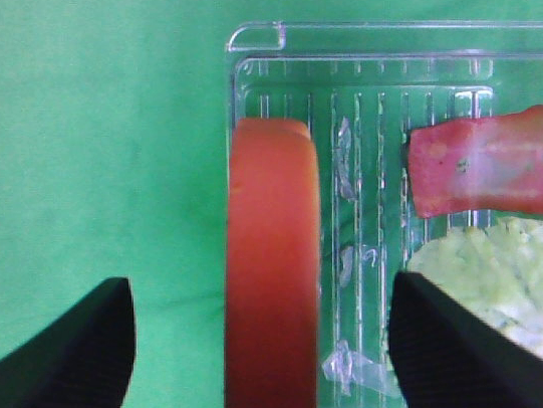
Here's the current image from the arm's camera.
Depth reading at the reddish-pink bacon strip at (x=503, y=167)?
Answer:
22.0 cm
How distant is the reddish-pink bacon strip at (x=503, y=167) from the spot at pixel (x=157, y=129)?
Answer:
15.4 cm
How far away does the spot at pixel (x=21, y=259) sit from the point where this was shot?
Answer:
22.4 cm
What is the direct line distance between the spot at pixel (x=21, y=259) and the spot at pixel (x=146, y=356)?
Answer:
7.2 cm
